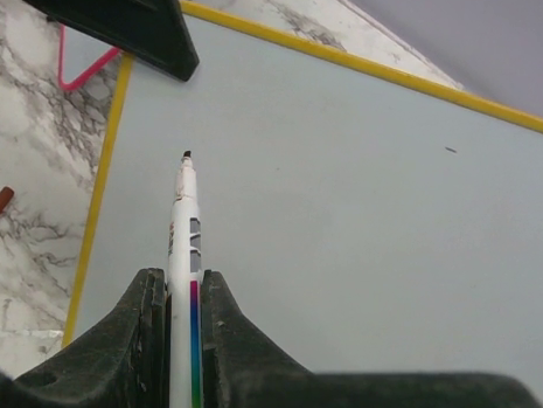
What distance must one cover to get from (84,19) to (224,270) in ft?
0.533

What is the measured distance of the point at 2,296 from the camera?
0.383 metres

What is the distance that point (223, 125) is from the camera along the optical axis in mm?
277

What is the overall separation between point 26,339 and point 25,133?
0.653ft

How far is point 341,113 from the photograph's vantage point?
0.902 feet

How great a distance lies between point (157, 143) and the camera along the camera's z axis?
280 mm

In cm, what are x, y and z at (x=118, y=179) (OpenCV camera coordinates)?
(-8.9, -1.4, 28.7)

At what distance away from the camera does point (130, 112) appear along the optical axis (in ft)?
0.893

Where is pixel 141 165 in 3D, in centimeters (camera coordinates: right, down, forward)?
(-7.5, -2.2, 28.4)

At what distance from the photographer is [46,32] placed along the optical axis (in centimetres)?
52.6

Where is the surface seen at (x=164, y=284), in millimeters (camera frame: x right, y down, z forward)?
(-29, 22, 134)

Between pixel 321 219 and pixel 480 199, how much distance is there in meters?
0.085

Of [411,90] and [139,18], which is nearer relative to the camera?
[139,18]

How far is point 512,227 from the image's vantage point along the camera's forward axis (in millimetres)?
295

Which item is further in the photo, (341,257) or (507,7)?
(507,7)

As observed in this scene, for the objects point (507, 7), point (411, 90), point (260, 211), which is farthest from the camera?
point (507, 7)

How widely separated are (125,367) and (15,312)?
358mm

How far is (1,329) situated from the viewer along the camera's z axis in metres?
0.371

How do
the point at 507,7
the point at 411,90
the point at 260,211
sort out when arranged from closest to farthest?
the point at 411,90 < the point at 260,211 < the point at 507,7

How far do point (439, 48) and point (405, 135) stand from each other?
0.444 metres

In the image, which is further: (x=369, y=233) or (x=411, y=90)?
(x=369, y=233)

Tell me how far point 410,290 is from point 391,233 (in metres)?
0.041

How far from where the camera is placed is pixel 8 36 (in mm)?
509
